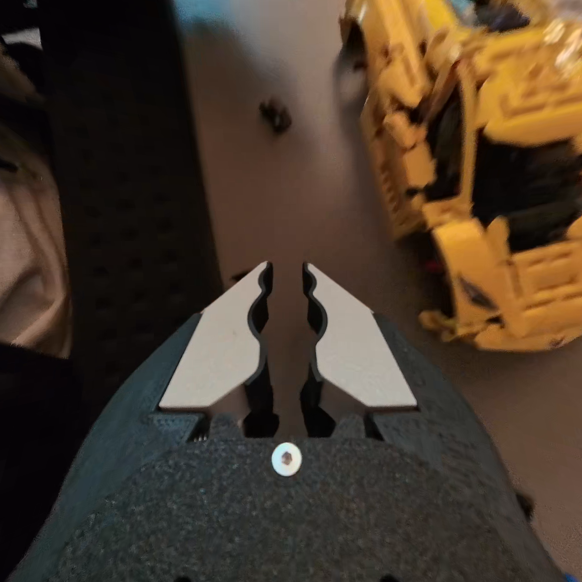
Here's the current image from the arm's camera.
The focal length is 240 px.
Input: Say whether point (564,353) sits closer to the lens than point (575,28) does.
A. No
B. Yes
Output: A. No
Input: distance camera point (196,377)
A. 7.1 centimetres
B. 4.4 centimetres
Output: A. 7.1 centimetres
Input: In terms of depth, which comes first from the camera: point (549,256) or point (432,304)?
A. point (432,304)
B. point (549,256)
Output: B. point (549,256)
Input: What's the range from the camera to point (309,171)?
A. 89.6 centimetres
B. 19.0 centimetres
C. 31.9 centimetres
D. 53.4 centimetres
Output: B. 19.0 centimetres
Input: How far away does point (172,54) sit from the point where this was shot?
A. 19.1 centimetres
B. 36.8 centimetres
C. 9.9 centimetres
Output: A. 19.1 centimetres
